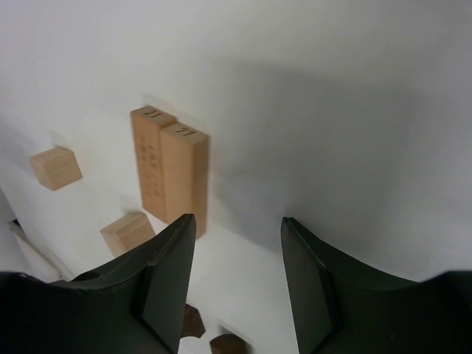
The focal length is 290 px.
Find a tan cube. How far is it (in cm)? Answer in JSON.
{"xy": [54, 166], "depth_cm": 26.6}
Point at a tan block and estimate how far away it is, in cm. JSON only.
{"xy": [148, 119], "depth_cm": 16.0}
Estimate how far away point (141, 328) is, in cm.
6.9
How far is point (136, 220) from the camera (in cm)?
23.7
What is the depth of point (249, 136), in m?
0.140
